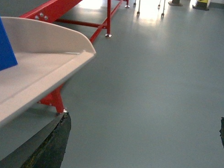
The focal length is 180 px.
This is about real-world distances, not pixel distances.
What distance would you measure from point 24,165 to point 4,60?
0.797 ft

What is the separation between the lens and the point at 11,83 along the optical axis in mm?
243

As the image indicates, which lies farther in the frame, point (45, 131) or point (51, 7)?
point (51, 7)

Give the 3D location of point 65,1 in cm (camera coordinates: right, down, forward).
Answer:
(-28.0, -50.4, 112.3)

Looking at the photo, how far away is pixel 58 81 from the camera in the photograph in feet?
0.771

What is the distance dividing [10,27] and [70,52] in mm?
102

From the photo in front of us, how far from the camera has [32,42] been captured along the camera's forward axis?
306 mm

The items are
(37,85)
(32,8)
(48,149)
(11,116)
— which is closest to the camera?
(48,149)

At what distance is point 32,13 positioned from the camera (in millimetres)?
881

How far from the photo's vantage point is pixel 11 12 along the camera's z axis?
87.6 centimetres

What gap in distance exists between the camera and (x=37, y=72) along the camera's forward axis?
0.260 metres

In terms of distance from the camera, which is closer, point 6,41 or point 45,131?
point 45,131

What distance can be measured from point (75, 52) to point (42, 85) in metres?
0.092

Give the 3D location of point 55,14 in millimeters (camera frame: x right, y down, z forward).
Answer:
(-315, -393, 1044)

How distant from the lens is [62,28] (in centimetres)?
29.5

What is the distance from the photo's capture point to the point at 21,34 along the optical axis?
0.995 ft

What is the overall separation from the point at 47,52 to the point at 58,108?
1.120 metres
